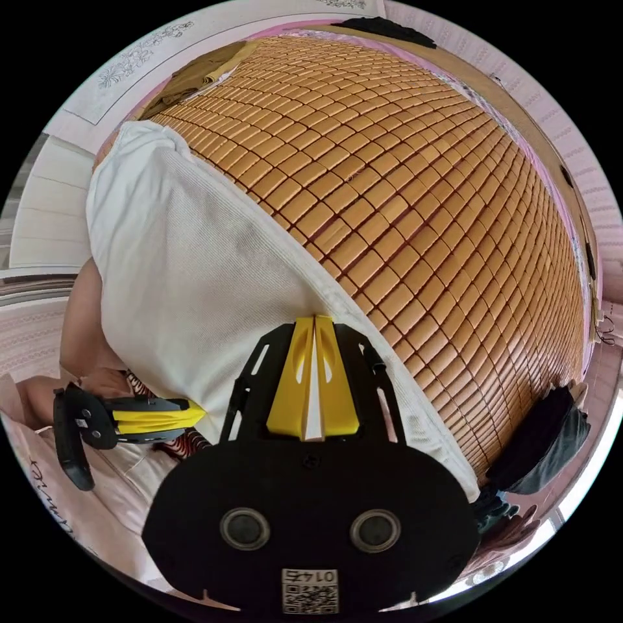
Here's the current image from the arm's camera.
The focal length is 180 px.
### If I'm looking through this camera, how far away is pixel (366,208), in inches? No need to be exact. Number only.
7

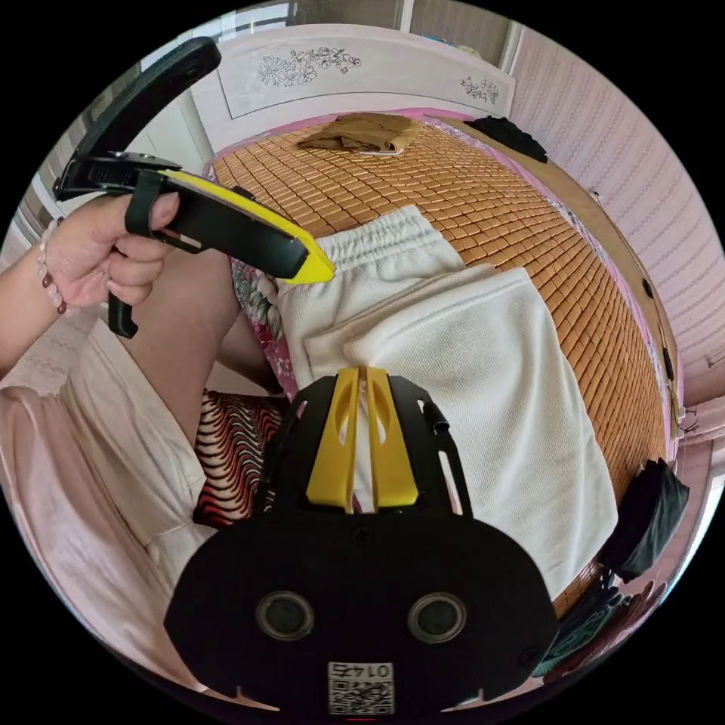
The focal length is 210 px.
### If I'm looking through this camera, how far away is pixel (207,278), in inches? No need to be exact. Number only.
10

